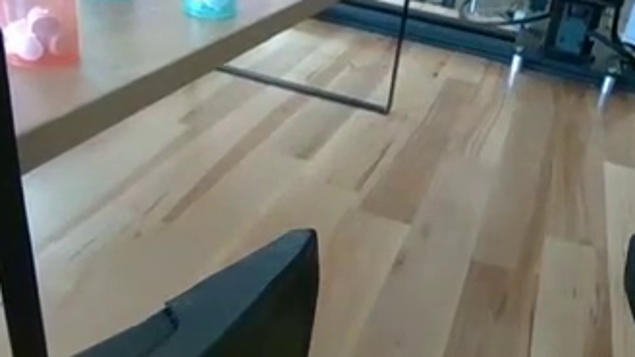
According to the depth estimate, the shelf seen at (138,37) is 9.7 inches from the camera.
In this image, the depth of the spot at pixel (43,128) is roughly 7.3 inches.
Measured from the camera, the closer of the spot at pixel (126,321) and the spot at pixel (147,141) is the spot at pixel (126,321).
